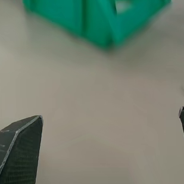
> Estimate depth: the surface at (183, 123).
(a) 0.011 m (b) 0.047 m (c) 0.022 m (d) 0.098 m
(d)
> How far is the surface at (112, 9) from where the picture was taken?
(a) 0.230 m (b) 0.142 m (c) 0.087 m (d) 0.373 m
(a)
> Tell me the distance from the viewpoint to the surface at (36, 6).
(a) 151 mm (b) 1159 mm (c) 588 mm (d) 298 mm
(d)
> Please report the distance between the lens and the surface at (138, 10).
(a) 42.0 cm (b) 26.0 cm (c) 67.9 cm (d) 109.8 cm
(b)
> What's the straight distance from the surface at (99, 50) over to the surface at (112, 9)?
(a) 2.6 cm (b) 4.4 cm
(b)
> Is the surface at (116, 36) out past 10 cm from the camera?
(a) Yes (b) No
(a)
